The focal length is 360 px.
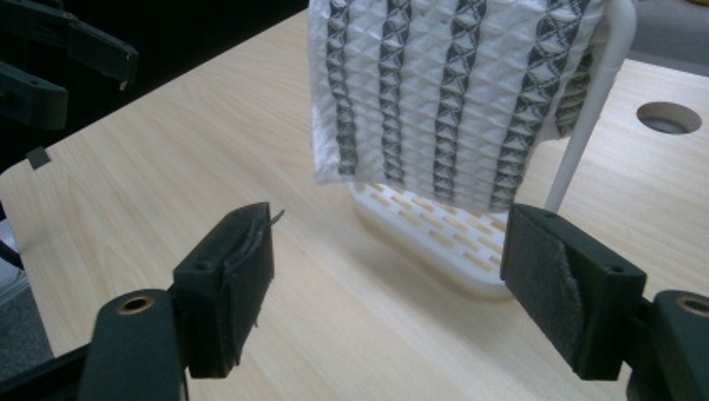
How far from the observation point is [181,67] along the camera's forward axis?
3.490 feet

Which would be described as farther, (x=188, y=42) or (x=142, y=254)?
(x=188, y=42)

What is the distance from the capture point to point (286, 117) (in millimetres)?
430

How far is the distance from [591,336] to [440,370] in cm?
18.2

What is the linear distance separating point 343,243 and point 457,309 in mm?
104

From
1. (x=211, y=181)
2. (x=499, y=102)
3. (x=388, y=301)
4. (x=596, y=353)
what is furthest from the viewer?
(x=211, y=181)

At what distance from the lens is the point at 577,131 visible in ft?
0.518

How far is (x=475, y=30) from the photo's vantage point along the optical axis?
0.486ft

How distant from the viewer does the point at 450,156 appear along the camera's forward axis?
0.677 feet

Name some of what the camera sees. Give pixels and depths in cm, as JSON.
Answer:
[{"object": "cloth", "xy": [452, 92], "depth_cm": 17.3}]

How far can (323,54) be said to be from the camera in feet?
0.678

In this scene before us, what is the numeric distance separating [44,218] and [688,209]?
0.589 m

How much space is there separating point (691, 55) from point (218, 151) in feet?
5.808

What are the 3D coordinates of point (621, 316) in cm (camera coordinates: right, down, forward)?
(4.9, 2.1, 6.5)

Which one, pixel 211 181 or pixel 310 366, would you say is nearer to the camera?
pixel 310 366

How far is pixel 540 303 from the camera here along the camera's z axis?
8.4cm

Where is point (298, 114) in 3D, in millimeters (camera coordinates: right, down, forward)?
(-66, -102, 432)

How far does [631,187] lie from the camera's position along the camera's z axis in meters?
0.295
